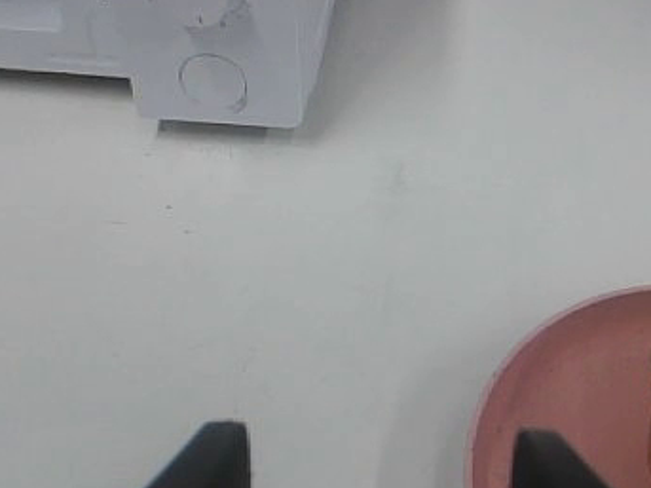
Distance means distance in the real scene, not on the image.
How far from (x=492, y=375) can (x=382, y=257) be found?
0.286 ft

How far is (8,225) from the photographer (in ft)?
1.634

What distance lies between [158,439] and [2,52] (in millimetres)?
255

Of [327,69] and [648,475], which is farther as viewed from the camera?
[327,69]

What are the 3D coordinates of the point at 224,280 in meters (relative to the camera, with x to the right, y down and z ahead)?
(-0.049, 0.018, 0.469)

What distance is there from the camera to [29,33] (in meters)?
0.525

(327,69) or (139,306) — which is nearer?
(139,306)

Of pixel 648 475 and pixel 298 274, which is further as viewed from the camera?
pixel 298 274

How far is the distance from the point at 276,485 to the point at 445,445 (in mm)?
73

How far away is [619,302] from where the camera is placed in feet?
1.364

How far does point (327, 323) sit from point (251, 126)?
0.493 feet

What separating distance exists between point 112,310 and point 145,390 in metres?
0.050

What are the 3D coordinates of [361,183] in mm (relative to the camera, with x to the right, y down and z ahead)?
(20, -33, 514)

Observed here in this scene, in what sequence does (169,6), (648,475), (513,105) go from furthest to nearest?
(513,105)
(169,6)
(648,475)

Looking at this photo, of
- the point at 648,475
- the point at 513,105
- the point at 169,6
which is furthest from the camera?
the point at 513,105

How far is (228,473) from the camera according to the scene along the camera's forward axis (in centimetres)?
10.0

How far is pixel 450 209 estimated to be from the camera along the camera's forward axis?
498mm

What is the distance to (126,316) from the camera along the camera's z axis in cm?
45.6

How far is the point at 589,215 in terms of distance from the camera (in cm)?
49.3

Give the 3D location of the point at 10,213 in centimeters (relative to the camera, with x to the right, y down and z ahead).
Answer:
(-16.2, -1.6, 50.3)

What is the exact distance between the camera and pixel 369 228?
1.608ft

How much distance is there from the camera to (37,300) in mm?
463

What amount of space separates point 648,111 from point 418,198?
157mm
